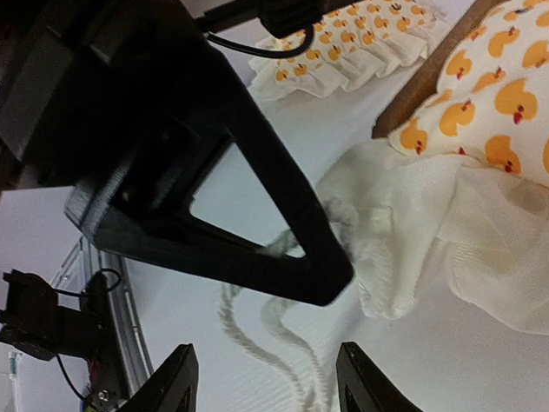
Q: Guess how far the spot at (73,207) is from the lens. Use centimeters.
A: Estimated at 7.4cm.
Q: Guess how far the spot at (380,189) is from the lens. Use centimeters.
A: Estimated at 11.3cm.
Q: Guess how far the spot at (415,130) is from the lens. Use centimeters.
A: Estimated at 11.4cm.
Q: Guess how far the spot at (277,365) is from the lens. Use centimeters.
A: Estimated at 21.5cm.
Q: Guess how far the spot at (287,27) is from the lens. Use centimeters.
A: Estimated at 9.9cm.
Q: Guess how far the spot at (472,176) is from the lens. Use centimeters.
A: Estimated at 8.7cm.
